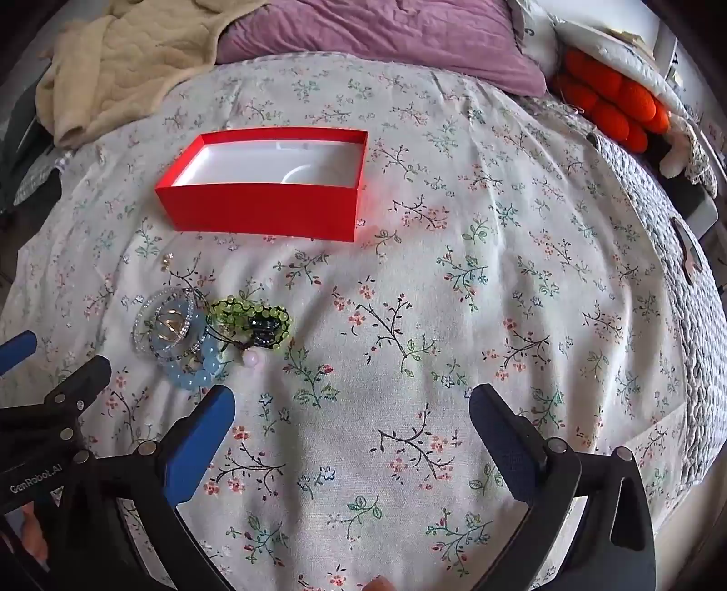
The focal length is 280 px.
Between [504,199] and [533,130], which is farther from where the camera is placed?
[533,130]

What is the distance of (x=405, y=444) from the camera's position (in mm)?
155

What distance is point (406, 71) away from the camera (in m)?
0.355

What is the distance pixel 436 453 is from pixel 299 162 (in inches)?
10.07

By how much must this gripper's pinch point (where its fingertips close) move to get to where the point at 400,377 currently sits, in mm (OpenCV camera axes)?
(28, 9, 48)

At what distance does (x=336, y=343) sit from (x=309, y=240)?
0.315 feet

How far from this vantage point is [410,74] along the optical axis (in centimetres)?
35.1

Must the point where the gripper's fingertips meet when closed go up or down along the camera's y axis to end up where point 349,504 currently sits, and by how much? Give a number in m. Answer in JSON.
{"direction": "down", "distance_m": 0.081}

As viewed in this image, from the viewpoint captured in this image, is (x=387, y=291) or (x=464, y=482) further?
(x=387, y=291)

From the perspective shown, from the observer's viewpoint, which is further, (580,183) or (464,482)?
(580,183)

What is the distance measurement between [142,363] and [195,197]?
0.467ft

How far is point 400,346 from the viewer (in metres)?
0.188

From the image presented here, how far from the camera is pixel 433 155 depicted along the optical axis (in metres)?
0.288

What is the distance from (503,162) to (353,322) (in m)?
0.289

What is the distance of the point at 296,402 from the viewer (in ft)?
0.555

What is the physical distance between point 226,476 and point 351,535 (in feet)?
0.284

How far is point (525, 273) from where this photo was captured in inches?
8.61

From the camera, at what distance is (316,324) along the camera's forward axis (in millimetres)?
193

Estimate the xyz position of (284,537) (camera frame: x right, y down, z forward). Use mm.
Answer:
(-43, 140, 123)

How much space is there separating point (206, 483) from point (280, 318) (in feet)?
0.416

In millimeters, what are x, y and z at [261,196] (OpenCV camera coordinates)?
(-71, -84, 191)

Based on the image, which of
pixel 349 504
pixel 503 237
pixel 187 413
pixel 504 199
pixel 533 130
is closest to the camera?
pixel 349 504

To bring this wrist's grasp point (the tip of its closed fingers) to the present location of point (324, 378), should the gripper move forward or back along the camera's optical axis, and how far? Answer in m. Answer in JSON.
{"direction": "forward", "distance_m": 0.047}

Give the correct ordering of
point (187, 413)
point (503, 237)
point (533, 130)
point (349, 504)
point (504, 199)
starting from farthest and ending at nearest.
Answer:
point (533, 130) > point (504, 199) > point (503, 237) > point (187, 413) > point (349, 504)

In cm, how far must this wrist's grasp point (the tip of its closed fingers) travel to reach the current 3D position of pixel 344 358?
5.4

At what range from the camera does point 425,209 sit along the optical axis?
0.824ft

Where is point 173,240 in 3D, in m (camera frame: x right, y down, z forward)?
(-0.178, -0.065, 0.227)
